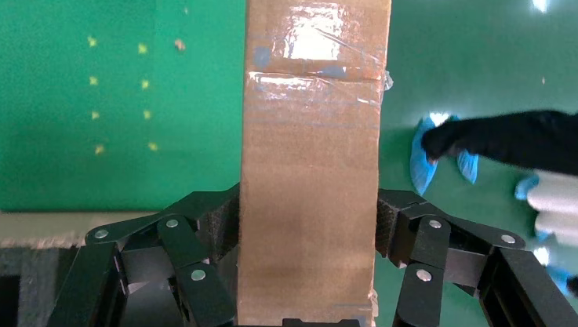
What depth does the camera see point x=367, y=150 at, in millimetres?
about 126 millimetres
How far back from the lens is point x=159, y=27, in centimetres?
about 52.0 centimetres
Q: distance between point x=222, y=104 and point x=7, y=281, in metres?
about 0.371 metres
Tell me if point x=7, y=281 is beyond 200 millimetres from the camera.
yes
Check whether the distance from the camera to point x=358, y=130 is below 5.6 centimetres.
no
